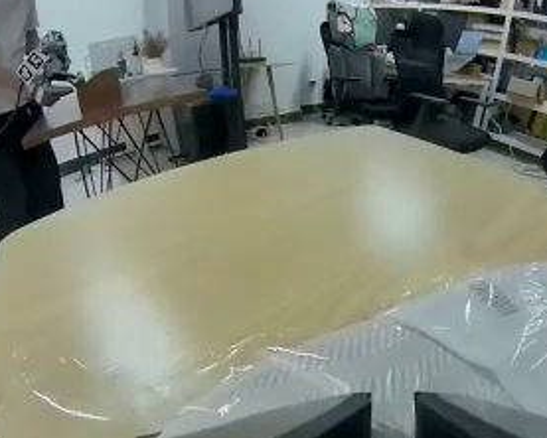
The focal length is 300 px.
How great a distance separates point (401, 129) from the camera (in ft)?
5.596

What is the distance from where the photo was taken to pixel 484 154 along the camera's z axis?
8.061ft

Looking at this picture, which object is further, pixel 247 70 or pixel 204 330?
pixel 247 70

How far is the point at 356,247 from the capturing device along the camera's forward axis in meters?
0.234

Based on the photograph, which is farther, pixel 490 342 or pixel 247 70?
pixel 247 70

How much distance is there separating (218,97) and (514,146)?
3025 millimetres

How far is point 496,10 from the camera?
2.077 m

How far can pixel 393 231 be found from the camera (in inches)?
9.73

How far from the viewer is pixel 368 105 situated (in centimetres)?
202.3

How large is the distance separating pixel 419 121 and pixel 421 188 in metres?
1.465

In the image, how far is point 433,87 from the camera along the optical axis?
1728mm

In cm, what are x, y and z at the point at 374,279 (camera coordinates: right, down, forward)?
(6.9, 4.3, 20.0)

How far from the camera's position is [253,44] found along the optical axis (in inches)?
119.11

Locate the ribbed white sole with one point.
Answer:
(405, 391)

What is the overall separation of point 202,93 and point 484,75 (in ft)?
9.322

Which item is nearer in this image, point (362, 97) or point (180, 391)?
point (180, 391)

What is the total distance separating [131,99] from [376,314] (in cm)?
124.3

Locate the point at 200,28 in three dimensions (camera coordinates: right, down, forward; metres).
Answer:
(-0.488, -1.103, 1.714)
